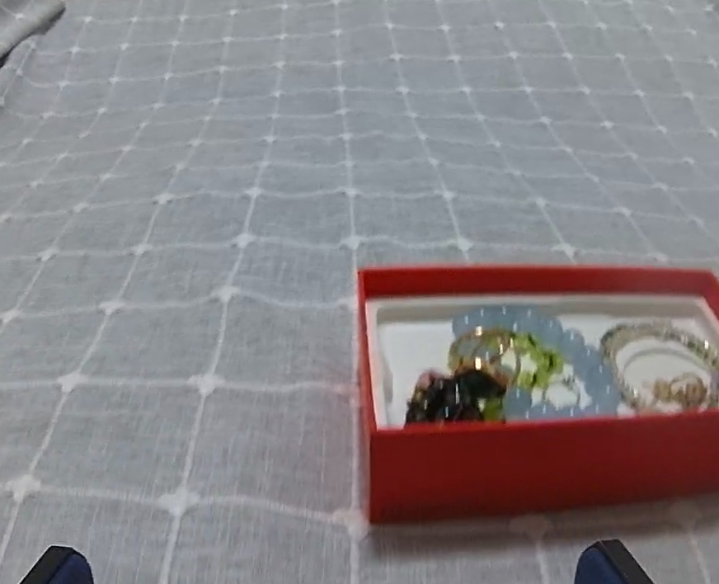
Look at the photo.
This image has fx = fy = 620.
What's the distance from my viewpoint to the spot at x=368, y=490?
21.6cm.
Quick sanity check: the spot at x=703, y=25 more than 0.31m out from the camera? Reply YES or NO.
YES.
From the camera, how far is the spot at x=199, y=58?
74.6cm.
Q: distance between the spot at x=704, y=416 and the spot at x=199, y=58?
72.8cm.
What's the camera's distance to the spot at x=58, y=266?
38.6cm.
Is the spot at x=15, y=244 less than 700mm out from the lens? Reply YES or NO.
YES.
